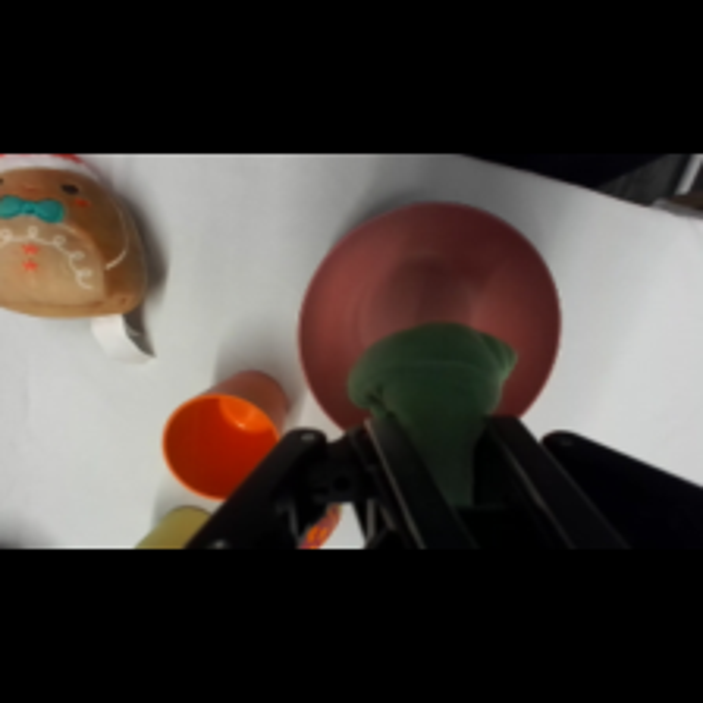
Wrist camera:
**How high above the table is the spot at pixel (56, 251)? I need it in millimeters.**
It's 74 millimetres up.

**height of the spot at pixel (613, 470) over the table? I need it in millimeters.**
Its height is 222 millimetres.

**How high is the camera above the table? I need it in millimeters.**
It's 308 millimetres up.

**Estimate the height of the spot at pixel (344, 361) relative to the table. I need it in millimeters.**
Its height is 18 millimetres.

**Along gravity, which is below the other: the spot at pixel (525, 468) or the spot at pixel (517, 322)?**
It's the spot at pixel (517, 322).

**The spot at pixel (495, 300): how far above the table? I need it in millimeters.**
Its height is 18 millimetres.

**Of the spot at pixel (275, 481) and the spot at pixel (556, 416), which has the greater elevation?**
The spot at pixel (275, 481) is higher.

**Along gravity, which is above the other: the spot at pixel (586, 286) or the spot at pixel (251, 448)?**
The spot at pixel (251, 448) is higher.

